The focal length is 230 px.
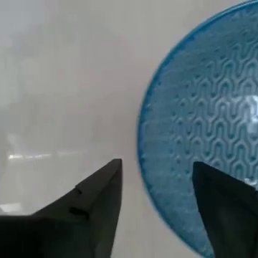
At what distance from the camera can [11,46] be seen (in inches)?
8.76

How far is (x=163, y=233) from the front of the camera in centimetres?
18.1

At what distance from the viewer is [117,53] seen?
191 mm

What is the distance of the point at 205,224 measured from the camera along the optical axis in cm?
9.0

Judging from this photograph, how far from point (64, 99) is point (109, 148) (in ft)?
0.197

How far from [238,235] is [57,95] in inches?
7.16

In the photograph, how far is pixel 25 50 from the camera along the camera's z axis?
218 mm

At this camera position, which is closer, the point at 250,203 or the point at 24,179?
the point at 250,203

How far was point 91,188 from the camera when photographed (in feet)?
0.245

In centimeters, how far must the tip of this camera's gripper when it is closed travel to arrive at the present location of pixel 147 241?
10.5

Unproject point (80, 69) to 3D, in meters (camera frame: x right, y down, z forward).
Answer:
(-0.042, -0.051, 0.201)

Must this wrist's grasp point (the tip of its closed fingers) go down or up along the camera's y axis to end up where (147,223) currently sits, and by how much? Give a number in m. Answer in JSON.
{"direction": "down", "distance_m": 0.057}

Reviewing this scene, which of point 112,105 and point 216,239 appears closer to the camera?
point 216,239

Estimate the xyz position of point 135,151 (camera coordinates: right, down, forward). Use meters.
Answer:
(0.005, 0.018, 0.187)

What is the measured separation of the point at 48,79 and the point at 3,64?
5.4 cm

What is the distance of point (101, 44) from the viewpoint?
195 mm

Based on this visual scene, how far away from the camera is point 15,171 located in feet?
0.733

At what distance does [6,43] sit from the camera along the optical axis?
225 mm

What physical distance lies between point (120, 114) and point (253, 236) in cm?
14.3

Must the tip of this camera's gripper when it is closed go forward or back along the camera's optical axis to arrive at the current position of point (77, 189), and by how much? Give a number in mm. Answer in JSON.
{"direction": "back", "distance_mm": 34}

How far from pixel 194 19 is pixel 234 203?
0.148 metres

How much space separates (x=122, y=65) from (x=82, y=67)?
0.037 meters

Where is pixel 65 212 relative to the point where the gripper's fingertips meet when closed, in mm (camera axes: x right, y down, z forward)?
(-30, 3, -48)

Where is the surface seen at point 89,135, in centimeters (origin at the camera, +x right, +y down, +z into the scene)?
(-3.4, 0.5, 19.9)

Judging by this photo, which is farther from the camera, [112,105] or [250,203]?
[112,105]
